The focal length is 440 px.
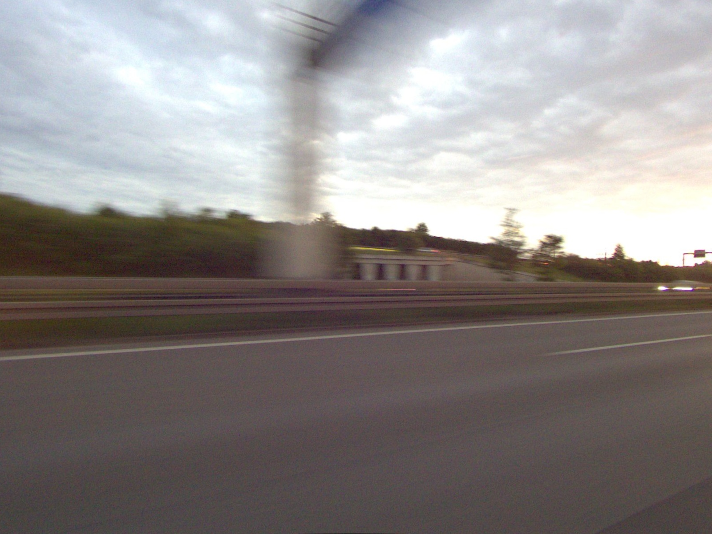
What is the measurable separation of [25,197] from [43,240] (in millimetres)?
8122

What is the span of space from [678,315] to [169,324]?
18.7m

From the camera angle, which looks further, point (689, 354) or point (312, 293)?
point (312, 293)

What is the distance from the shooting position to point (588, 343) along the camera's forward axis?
970 centimetres

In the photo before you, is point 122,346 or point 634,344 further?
point 634,344

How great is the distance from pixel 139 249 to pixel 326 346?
30.5 metres

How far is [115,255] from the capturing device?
33726 millimetres

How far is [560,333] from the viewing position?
1117cm

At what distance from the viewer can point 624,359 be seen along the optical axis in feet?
26.0

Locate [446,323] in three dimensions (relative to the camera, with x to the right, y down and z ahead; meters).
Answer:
(2.63, 1.58, 12.75)

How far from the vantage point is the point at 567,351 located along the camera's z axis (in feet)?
28.4

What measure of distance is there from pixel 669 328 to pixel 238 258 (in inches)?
1293

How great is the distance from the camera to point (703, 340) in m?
10.6

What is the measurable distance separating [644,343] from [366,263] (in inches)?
2056

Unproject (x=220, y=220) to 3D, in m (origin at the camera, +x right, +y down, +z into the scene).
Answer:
(-15.14, -5.03, 49.14)

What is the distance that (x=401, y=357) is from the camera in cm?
771

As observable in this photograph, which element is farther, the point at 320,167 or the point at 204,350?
the point at 320,167

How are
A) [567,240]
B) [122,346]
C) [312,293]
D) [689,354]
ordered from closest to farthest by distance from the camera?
[122,346] < [689,354] < [312,293] < [567,240]

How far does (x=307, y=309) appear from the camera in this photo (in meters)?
10.7

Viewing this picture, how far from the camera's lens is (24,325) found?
27.8 feet

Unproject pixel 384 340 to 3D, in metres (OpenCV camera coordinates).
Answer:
(0.60, 1.52, 9.38)

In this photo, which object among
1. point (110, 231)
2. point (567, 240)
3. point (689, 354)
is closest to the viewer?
point (689, 354)

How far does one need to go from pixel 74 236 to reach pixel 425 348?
110 feet
